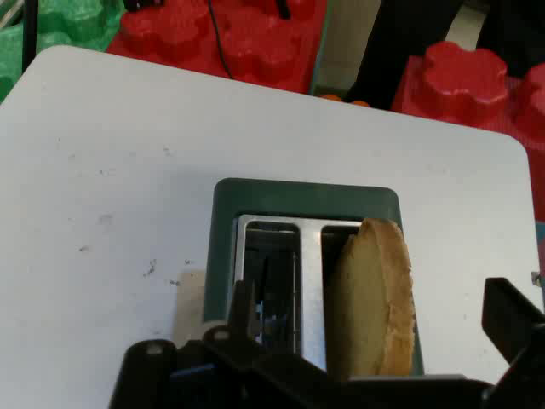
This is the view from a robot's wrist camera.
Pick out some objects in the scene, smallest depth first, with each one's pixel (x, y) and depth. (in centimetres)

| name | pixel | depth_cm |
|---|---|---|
| bread slice | [369, 304] | 27.8 |
| red plastic block | [451, 83] | 75.5 |
| red plastic block | [260, 47] | 78.7 |
| green plastic block | [87, 24] | 79.7 |

